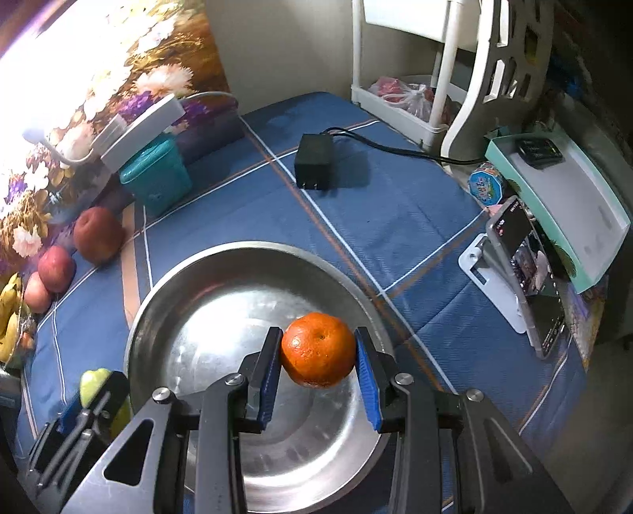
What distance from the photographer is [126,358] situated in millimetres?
158

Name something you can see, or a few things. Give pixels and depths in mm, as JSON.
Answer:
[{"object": "round orange mandarin", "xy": [319, 350], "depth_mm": 96}]

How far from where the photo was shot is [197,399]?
6.7cm

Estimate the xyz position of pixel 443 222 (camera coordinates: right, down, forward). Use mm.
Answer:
(140, -54, 236)

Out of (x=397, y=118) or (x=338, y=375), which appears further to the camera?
(x=397, y=118)

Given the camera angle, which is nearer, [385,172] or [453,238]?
[453,238]

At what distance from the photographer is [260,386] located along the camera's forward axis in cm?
7.3

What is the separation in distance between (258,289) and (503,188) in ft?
1.037

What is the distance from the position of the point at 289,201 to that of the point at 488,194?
0.258 metres

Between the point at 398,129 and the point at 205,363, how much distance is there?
17.62 inches

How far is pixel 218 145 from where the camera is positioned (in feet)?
1.014

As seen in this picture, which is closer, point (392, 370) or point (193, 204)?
point (392, 370)

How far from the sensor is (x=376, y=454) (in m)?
0.124

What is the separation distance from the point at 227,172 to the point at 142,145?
0.398 feet

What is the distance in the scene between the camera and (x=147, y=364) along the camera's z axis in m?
0.172

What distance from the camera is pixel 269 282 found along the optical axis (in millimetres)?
209

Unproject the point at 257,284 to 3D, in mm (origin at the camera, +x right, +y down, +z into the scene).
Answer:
(-51, 12, 211)

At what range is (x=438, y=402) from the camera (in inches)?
2.58
